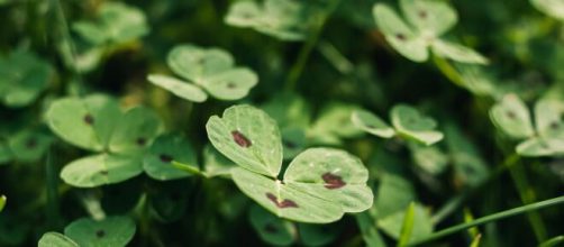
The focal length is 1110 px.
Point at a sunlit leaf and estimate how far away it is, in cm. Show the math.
Location: (167, 156)
Edge pixels: (145, 170), (191, 146)
Apparent size = √((191 - 145)² + (170 - 146)²) = 52 px
Physical size ≈ 1.2 cm
Distance from the camera = focal length · physical size / apparent size = 1110 · 1.2 / 52 = 25.6 cm
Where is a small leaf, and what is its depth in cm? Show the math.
Location: (101, 170)
Edge pixels: (61, 175), (141, 165)
Apparent size = √((141 - 61)² + (175 - 165)²) = 81 px
Physical size ≈ 1.8 cm
Distance from the camera = focal length · physical size / apparent size = 1110 · 1.8 / 81 = 24.7 cm
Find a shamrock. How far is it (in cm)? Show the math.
Location: (301, 179)
Edge pixels: (206, 125), (365, 209)
Apparent size = √((365 - 206)² + (209 - 125)²) = 180 px
Physical size ≈ 3.9 cm
Distance from the camera = focal length · physical size / apparent size = 1110 · 3.9 / 180 = 24.1 cm
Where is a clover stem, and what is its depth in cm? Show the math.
Location: (527, 199)
Edge pixels: (515, 161), (543, 240)
Apparent size = √((543 - 515)² + (240 - 161)²) = 84 px
Physical size ≈ 2.1 cm
Distance from the camera = focal length · physical size / apparent size = 1110 · 2.1 / 84 = 27.8 cm
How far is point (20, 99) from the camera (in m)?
0.28
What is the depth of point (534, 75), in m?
0.33
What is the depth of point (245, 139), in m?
0.24
